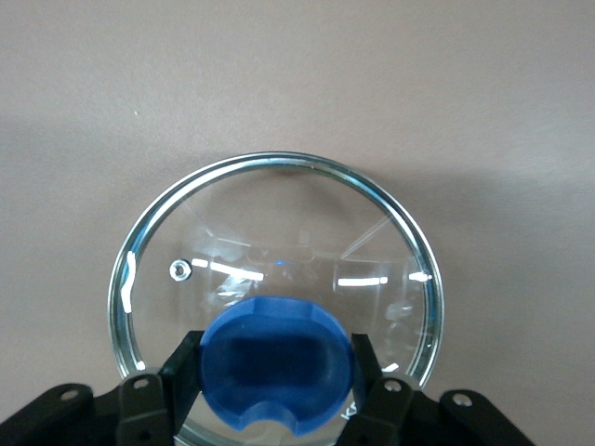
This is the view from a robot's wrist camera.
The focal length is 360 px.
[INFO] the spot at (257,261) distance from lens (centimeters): 23.8
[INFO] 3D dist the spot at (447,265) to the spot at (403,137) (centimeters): 8.8
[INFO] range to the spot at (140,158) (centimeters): 22.7
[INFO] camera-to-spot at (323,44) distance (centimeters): 21.3
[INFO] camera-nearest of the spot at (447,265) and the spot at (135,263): spot at (135,263)
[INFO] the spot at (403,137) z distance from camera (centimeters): 22.1
